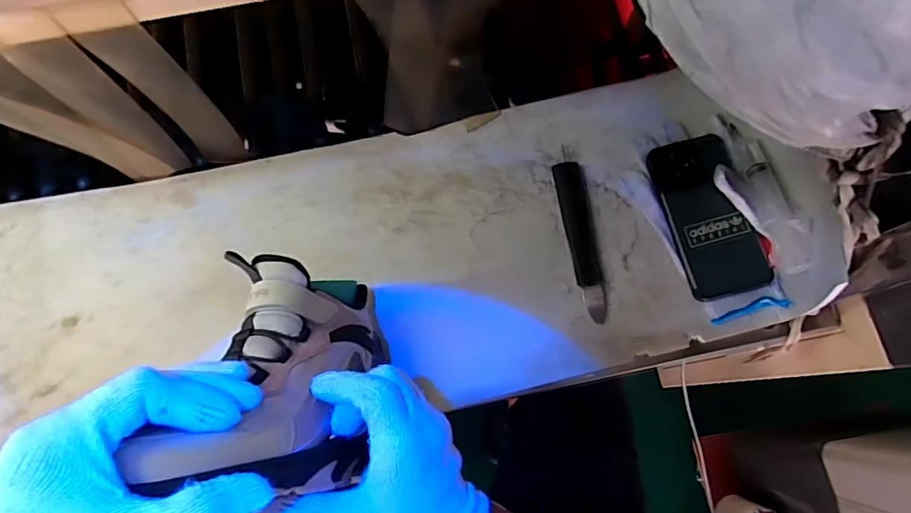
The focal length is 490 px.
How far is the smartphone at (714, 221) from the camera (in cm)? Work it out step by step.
Edges: (684, 140), (741, 293)
Physical span parallel to the image plane ≈ 16.5 cm
Span in pixels = √((741 − 684)² + (293 − 140)²) = 163 px
Depth = focal length × physical span / span in pixels = 490 × 16.5 / 163 = 49.6 cm
